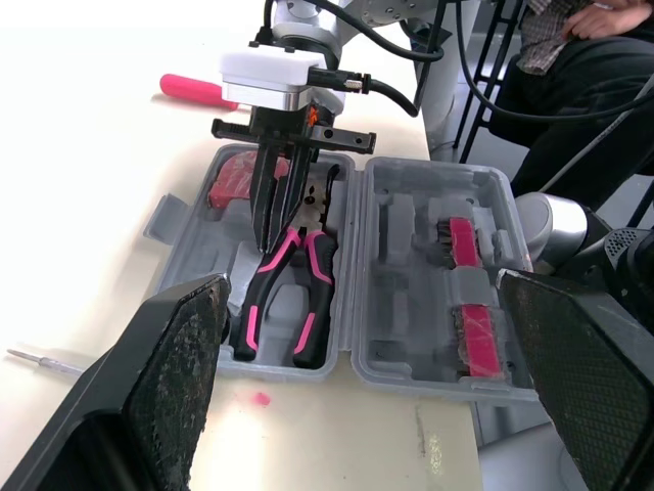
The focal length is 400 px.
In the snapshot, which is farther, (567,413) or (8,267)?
(8,267)

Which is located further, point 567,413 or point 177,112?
point 177,112

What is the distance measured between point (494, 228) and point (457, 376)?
0.118m

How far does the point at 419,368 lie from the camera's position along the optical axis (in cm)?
22.8

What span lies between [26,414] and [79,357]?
0.037 metres

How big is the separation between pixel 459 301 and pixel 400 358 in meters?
0.052

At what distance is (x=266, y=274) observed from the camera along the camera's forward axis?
0.260 metres

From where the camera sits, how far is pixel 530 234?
40.1 centimetres

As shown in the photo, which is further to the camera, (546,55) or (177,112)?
(546,55)

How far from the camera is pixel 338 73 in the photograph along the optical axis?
205 mm

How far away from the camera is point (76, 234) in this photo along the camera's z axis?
0.301 m

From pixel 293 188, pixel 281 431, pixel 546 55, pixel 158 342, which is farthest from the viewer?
pixel 546 55

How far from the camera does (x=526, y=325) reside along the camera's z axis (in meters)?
0.090

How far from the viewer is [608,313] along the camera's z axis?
6.9 centimetres

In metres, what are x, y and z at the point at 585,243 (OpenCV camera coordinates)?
(0.244, -0.002, 0.383)

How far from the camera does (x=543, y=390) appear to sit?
3.27 inches

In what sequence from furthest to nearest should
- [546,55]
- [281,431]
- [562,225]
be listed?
[546,55], [562,225], [281,431]

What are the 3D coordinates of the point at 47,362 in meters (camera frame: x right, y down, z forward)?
(-0.169, 0.070, 0.238)

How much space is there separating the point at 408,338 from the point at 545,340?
159mm

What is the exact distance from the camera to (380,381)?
0.719ft

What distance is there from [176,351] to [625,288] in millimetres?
343

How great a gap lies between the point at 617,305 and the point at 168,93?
442 millimetres

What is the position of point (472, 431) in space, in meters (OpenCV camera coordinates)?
(0.078, 0.101, 0.220)
